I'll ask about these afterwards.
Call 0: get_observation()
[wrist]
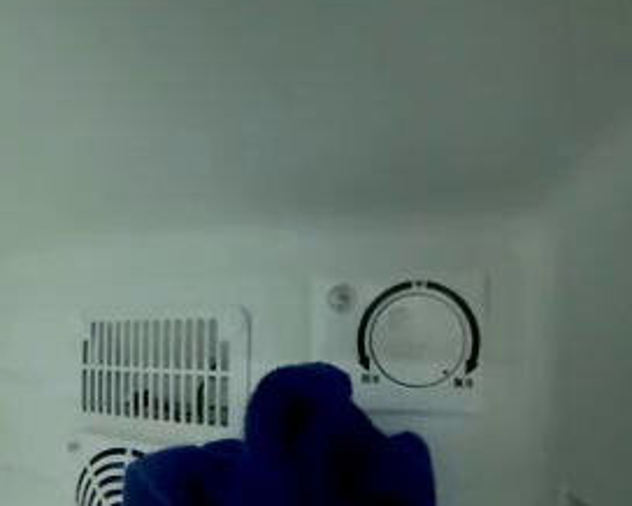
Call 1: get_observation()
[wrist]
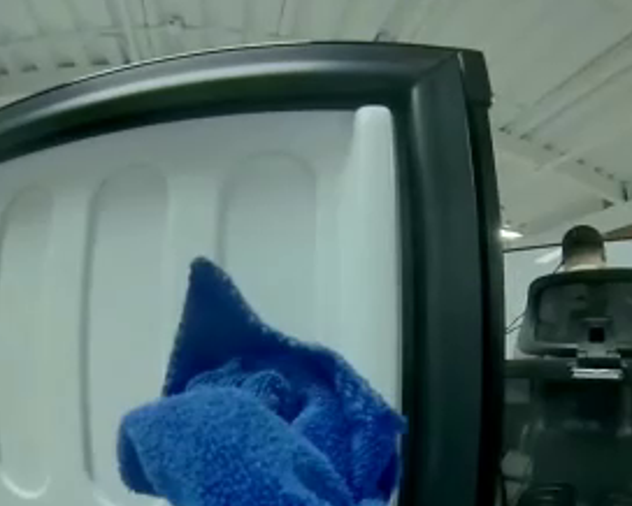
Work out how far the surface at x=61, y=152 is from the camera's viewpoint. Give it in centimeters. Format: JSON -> {"value_cm": 14.6}
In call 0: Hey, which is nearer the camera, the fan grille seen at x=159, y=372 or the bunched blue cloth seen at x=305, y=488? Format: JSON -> {"value": "bunched blue cloth"}
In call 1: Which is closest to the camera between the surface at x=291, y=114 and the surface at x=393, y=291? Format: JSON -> {"value": "surface at x=393, y=291"}
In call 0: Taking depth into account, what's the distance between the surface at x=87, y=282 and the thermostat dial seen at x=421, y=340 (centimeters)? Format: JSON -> {"value_cm": 15.9}
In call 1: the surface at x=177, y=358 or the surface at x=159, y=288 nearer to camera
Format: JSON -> {"value": "surface at x=177, y=358"}
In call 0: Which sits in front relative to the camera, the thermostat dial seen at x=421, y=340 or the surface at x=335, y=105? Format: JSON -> {"value": "surface at x=335, y=105"}
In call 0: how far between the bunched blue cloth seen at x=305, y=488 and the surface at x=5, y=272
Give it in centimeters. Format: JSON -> {"value_cm": 21.7}
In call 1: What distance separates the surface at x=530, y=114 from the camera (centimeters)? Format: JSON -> {"value_cm": 242.2}
